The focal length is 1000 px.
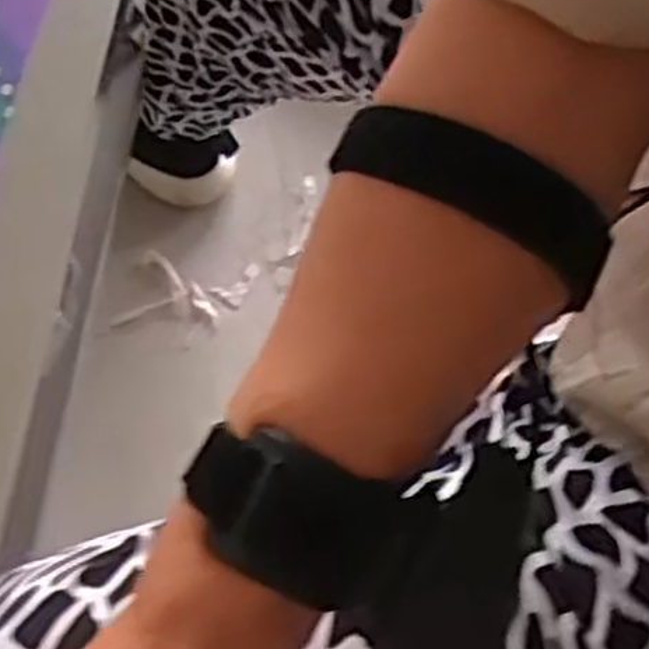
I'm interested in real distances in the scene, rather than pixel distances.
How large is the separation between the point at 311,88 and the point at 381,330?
1.365 feet

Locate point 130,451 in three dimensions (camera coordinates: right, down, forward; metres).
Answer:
(-0.159, 0.102, 0.824)

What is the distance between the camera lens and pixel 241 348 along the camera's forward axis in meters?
0.889

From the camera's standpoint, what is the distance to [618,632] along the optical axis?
330mm

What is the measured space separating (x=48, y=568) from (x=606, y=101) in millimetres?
248

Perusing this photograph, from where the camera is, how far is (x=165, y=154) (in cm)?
87.0

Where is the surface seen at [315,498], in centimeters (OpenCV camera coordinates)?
(-0.3, 4.5, 27.4)

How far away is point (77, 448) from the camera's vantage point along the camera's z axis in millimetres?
818

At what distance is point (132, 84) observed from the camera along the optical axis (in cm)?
74.8

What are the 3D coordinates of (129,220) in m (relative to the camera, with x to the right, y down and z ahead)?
(-0.180, -0.096, 0.906)

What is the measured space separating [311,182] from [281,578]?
703 mm

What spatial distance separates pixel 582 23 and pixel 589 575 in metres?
0.176

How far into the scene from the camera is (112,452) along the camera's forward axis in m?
0.819

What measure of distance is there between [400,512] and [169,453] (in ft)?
1.860

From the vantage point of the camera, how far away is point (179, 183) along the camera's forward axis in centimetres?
90.4

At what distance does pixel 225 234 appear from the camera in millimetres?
926

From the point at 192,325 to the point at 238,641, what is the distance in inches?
25.19

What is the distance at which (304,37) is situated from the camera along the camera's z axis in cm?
53.6
